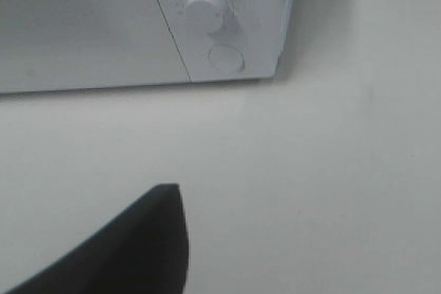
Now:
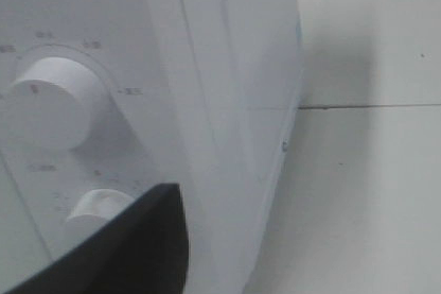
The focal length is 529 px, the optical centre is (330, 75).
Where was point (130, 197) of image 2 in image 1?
on the gripper
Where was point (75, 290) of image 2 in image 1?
on the gripper
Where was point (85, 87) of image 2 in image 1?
out of view
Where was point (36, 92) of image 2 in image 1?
out of view
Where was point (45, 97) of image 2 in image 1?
out of view
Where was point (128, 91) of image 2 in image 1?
out of view
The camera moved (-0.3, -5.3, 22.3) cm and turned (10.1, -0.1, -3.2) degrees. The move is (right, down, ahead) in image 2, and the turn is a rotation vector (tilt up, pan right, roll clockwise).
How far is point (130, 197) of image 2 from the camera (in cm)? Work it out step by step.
Match in image 1: it moves with the camera, so can't triangulate
Depth by eye ≈ 10.4 cm
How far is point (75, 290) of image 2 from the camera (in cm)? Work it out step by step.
Match in image 1: it moves with the camera, so can't triangulate
Depth by eye ≈ 8.4 cm
